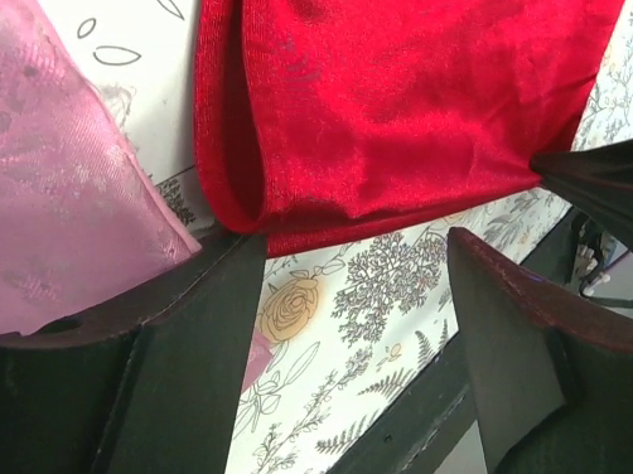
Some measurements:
The lateral offset of the red cloth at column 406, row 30 from the gripper fingertips is 1.7 cm right.
